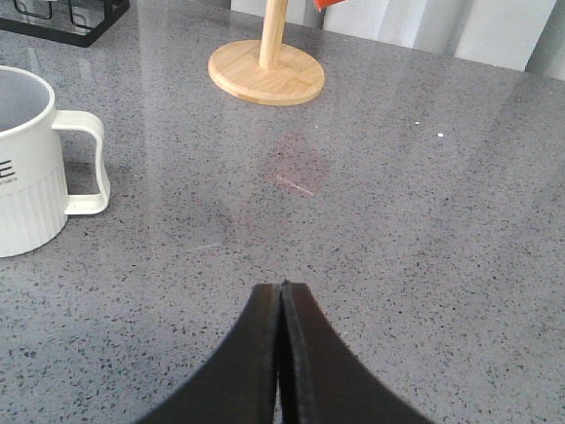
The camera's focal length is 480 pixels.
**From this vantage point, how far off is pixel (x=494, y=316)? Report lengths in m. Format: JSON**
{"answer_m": 0.348}

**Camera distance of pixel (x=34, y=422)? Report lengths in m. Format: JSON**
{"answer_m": 0.247}

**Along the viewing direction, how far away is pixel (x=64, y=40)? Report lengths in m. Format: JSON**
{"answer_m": 0.527}

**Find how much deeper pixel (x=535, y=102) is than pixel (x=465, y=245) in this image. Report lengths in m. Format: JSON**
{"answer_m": 0.212}

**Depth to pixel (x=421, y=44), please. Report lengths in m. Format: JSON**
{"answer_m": 0.674}

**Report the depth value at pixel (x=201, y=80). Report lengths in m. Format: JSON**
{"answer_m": 0.521}

